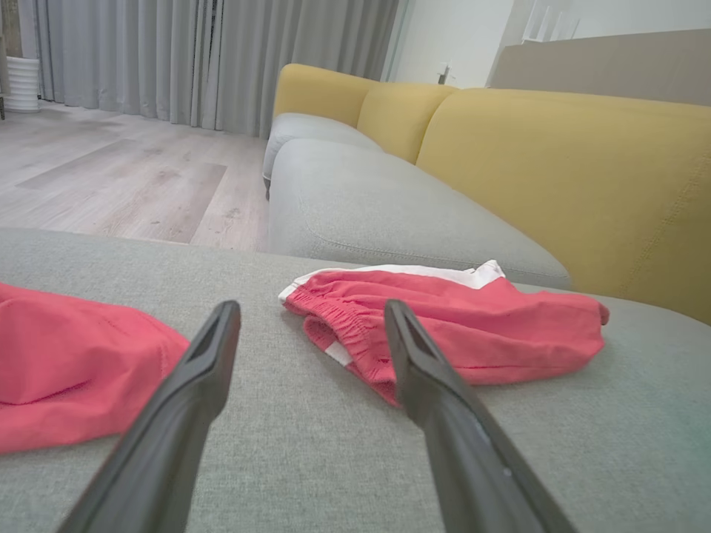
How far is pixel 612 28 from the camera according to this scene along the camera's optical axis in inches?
59.47

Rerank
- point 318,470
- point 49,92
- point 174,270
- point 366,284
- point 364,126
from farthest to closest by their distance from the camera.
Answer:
point 49,92 → point 364,126 → point 174,270 → point 366,284 → point 318,470

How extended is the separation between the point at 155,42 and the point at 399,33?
2.050 m

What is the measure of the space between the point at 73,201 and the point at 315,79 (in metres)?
1.869

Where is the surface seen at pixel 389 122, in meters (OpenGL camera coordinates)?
(0.174, 0.772, -2.008)

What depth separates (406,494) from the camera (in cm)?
17.4

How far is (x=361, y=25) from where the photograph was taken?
323.5cm

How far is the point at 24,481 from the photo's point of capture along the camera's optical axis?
127 millimetres

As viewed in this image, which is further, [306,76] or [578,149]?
[306,76]

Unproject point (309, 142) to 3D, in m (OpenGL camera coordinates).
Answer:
(-0.174, 0.460, -1.352)

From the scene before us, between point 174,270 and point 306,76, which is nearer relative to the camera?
point 174,270

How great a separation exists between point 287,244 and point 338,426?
48.6 cm

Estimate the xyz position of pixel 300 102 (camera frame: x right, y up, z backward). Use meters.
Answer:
(-0.397, 1.172, -2.595)

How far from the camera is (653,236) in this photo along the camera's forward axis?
0.688 m

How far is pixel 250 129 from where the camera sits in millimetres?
3368

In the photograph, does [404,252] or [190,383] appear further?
[404,252]

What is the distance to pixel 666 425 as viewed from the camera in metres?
0.279

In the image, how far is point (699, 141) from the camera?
65.1cm

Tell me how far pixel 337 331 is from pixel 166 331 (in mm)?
108

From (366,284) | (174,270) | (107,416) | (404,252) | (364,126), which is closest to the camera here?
(107,416)

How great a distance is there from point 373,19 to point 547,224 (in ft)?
10.312

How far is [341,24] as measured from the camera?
125.63 inches

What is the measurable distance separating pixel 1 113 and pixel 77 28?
1.205m
